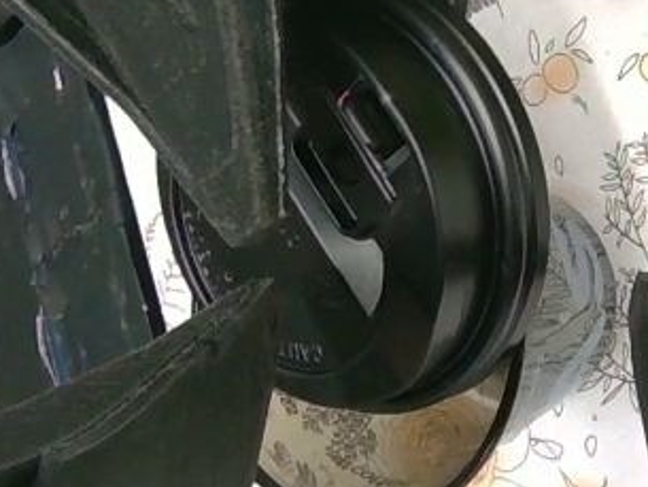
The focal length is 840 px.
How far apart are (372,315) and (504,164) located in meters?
0.04

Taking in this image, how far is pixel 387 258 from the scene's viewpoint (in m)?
0.14

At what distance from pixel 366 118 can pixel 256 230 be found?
0.084 ft

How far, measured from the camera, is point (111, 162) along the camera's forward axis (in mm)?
390

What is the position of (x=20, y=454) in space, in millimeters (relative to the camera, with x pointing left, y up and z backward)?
(26, -18, -80)

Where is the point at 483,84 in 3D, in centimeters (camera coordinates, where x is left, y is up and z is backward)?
(-2.6, 2.6, -13.4)

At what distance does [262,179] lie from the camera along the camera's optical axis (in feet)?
0.41

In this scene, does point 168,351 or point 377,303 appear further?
point 377,303

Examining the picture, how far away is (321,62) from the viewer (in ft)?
0.46

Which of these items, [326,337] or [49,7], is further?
[326,337]

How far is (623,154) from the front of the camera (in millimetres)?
234

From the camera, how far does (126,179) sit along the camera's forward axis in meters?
0.38

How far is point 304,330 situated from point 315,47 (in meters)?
0.05

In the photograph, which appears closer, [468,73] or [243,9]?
[243,9]

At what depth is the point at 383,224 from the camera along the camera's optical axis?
0.461ft

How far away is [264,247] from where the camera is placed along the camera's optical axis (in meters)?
0.17

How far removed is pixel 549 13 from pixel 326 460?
151mm

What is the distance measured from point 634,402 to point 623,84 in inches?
3.66

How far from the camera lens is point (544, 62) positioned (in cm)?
25.0

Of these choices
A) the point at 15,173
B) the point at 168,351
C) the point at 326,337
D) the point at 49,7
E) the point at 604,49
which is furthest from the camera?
the point at 15,173

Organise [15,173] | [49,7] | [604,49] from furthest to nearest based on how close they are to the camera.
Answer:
1. [15,173]
2. [604,49]
3. [49,7]

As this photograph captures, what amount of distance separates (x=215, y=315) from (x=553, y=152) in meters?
0.15

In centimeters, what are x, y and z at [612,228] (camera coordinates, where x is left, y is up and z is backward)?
(-8.5, 0.4, -23.6)
